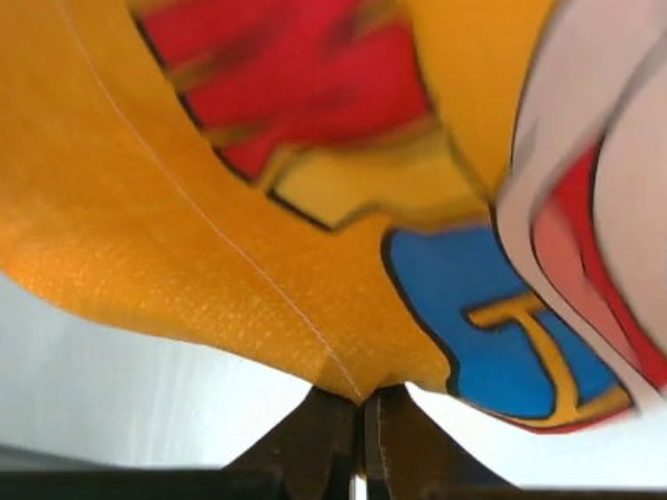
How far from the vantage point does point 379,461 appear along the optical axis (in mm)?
79

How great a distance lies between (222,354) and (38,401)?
0.095 meters

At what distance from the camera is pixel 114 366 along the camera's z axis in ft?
0.913

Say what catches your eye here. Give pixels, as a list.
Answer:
- mat (211, 147)

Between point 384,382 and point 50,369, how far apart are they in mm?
217

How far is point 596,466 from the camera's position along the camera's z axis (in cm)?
28.9

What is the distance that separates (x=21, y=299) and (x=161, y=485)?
0.864 ft

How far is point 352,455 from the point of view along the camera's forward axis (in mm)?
89

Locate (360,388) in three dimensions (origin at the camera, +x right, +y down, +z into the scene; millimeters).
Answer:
(5, 26, 112)

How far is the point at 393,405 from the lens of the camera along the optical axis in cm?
10.3

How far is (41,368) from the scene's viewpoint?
280 millimetres

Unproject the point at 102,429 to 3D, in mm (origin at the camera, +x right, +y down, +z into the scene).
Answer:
(-112, 87, 293)

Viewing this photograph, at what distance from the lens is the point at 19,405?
0.950 ft

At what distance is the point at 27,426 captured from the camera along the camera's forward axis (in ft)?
0.966

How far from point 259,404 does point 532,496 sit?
261 mm
